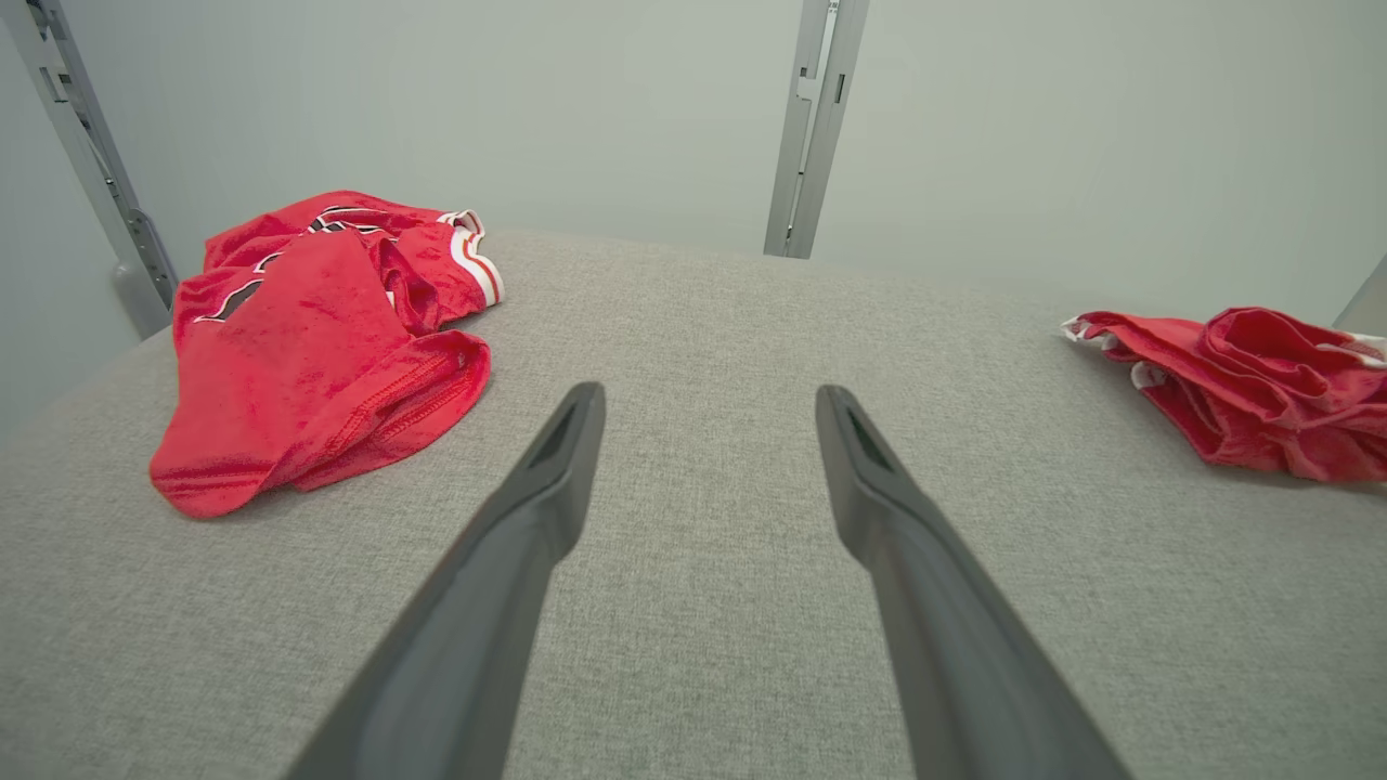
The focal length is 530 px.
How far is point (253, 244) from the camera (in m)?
0.352
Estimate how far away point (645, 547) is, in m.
0.214
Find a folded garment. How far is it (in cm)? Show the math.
Position in the image: (1246, 390)
Endpoints: (1216, 464), (1241, 307)
Apparent span = √((1241 - 1216)² + (464 - 307)²) = 159 px
Actual span ≈ 8.4 cm
Depth = focal length × actual span / apparent span = 530 × 8.4 / 159 = 28.0 cm
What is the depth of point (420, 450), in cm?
24.3
